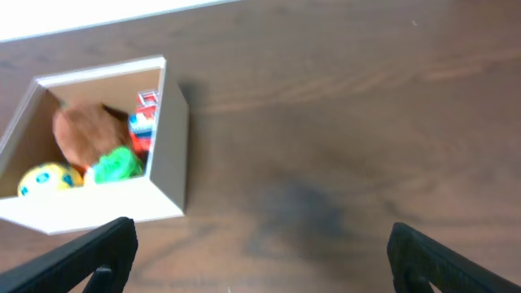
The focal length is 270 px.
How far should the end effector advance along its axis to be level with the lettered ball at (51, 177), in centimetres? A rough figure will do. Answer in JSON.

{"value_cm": 18}

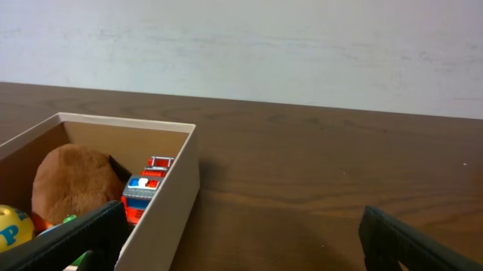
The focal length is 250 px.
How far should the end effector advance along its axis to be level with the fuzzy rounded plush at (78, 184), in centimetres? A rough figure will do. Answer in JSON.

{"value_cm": 13}

